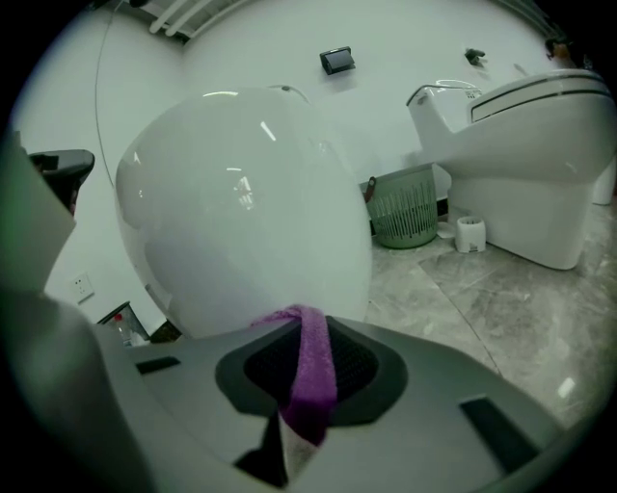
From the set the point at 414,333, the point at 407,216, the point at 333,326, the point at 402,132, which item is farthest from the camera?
the point at 402,132

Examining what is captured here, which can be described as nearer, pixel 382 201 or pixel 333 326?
pixel 333 326

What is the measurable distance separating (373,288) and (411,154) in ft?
2.494

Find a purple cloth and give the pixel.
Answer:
(313, 371)

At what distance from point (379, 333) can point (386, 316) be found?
29.7cm

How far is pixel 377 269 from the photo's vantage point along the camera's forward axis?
50.2 centimetres

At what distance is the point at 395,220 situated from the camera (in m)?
0.515

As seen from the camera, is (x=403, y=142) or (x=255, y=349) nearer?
(x=255, y=349)

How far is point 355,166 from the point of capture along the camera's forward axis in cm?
72.6

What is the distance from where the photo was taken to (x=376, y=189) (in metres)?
0.493

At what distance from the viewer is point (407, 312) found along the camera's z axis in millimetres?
292

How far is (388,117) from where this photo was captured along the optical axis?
596 millimetres

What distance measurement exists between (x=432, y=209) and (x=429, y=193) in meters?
0.068

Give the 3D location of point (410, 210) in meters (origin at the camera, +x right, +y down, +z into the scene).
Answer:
(0.357, -0.128, 0.473)

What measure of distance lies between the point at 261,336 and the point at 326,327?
0.044 metres

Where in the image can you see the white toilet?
[246, 207]

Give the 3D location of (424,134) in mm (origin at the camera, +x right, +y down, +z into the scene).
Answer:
(460, -459, 426)

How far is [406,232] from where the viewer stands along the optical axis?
0.512 m

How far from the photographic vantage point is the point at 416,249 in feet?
1.657
